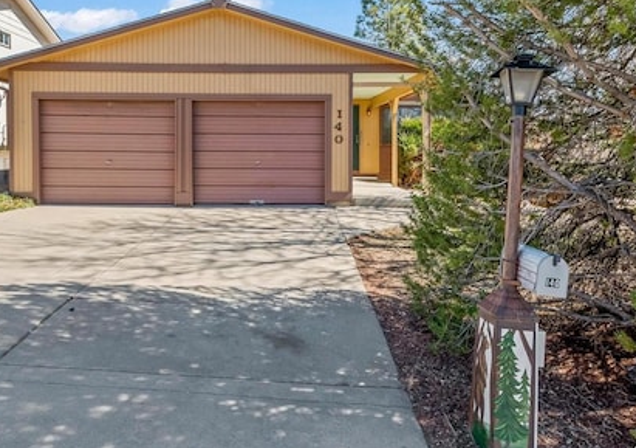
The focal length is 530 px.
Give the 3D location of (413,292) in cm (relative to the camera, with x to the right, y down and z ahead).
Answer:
(73, 51, 405)

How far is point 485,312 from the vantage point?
2.67 meters

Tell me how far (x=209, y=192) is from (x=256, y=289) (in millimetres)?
6110

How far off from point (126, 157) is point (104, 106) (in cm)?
114

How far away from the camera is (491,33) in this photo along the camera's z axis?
10.9ft

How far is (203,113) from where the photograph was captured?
10796 mm

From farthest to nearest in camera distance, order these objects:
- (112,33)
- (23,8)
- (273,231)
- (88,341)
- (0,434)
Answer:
(23,8), (112,33), (273,231), (88,341), (0,434)

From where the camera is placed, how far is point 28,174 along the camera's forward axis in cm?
1076

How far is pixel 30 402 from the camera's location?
290 cm

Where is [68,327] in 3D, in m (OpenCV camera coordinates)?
(-1.85, 0.76, 4.01)

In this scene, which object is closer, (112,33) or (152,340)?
(152,340)

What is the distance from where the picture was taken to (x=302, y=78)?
10659 millimetres

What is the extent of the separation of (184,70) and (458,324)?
872cm

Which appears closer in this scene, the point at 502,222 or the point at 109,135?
the point at 502,222

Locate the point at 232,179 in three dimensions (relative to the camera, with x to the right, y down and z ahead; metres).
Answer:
(-1.77, -0.95, 10.94)

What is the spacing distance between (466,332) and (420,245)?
68cm

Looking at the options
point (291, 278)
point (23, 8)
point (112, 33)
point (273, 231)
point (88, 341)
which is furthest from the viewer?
point (23, 8)

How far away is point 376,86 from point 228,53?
3.41m

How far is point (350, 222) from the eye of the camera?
916 cm

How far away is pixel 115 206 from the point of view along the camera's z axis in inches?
421

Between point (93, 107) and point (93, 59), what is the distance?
97cm

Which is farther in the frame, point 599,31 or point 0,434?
point 599,31

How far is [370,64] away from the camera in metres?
10.6
